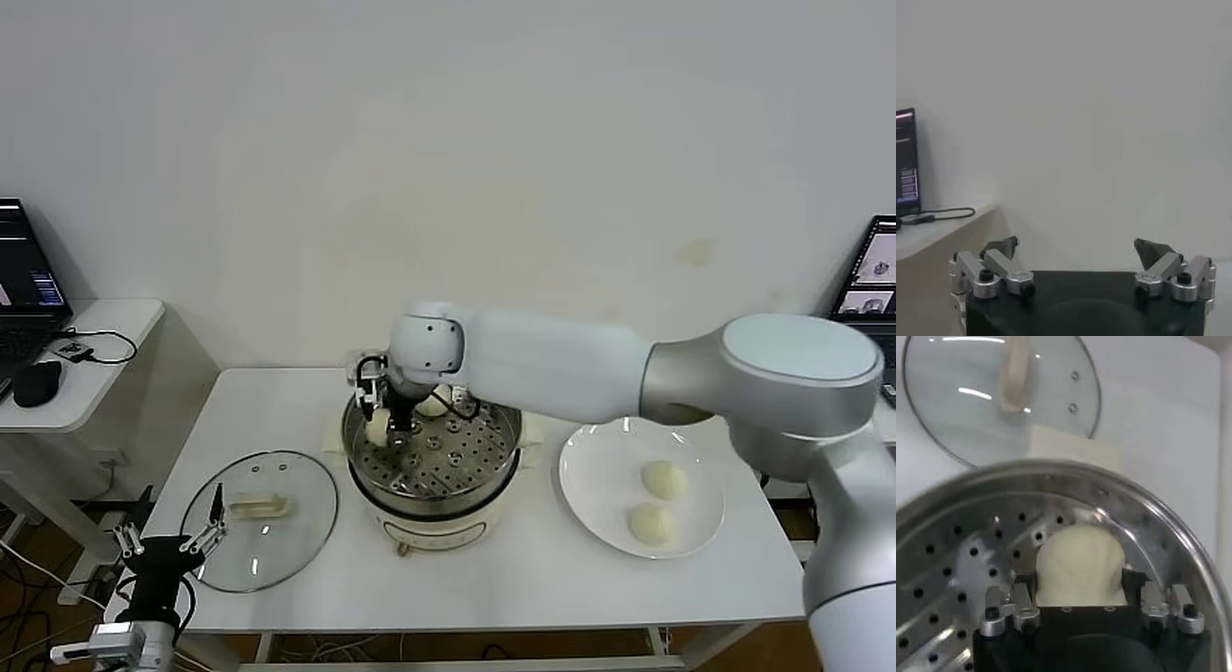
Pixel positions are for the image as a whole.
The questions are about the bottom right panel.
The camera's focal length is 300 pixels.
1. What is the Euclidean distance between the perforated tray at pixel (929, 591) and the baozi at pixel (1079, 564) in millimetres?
Approx. 117 mm
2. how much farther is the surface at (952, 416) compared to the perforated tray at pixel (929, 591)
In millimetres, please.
Approx. 181 mm
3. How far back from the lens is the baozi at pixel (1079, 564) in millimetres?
Approx. 223 mm
